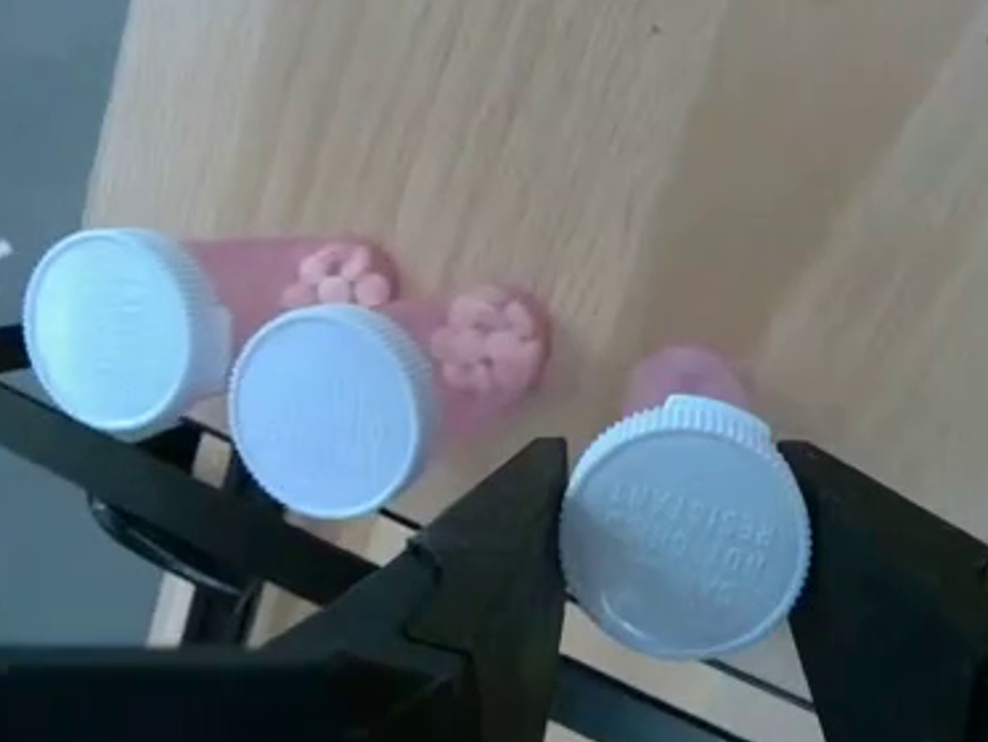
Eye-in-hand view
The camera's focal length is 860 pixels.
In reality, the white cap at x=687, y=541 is 26 millimetres wide.
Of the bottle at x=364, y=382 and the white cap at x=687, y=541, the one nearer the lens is the white cap.
